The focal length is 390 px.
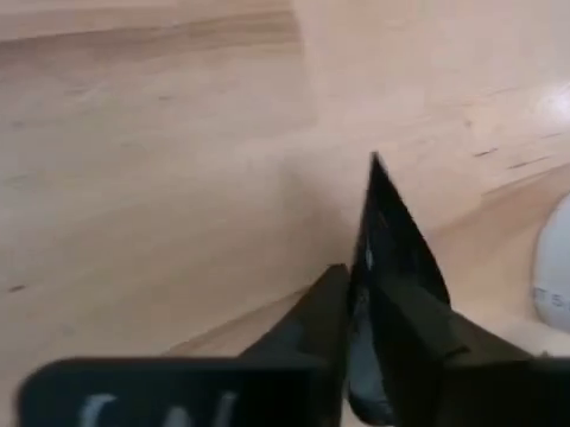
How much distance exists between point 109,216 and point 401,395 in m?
0.078

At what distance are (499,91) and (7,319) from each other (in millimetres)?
174

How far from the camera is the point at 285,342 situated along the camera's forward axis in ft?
0.206

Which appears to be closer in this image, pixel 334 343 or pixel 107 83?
pixel 334 343

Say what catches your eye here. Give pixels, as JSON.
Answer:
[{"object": "pointed black plate", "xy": [387, 231]}]

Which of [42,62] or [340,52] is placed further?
[340,52]

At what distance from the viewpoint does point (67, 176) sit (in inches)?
3.66

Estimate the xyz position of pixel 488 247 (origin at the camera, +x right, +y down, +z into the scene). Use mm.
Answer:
(87, 14, 155)

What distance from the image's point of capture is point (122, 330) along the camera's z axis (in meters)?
0.102

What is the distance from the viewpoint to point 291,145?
0.114m

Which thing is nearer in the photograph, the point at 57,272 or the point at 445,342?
the point at 445,342

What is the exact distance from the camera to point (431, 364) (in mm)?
59

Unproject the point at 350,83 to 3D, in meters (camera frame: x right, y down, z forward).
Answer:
(0.021, -0.041, 0.119)

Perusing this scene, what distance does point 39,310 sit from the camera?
0.309ft

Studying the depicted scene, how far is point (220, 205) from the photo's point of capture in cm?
10.8

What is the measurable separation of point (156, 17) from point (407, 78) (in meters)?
0.079

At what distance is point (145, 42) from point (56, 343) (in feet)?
0.246

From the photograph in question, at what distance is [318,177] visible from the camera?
0.389 feet
